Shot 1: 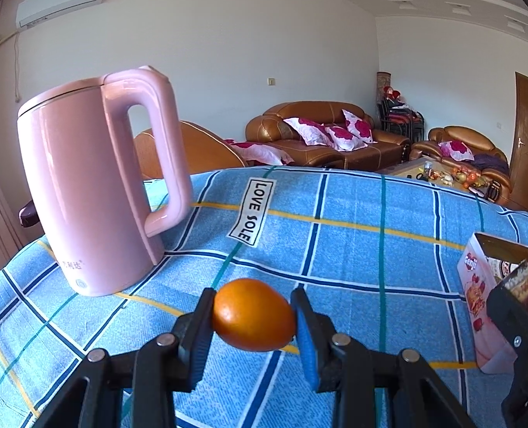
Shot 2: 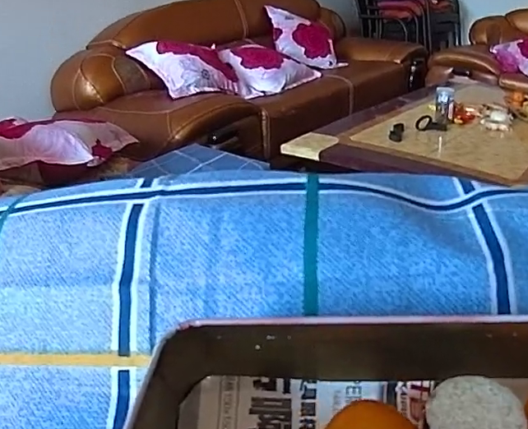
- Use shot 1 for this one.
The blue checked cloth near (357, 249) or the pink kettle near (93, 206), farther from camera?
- Probably the blue checked cloth.
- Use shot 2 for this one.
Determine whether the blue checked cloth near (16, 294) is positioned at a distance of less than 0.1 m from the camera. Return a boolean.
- False
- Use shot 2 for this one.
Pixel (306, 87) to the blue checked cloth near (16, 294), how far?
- The distance is about 2.303 m.
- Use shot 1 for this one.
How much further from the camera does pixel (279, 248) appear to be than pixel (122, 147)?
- It's 0.072 m deeper.
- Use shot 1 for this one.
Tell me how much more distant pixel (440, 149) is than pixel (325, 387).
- Pixel (440, 149) is farther by 2.410 m.
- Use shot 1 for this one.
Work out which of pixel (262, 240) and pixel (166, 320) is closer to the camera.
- Pixel (166, 320).
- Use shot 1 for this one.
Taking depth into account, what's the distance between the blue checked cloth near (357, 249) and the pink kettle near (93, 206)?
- About 0.271 m.
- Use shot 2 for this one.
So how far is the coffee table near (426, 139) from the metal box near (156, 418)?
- They're about 1.408 m apart.
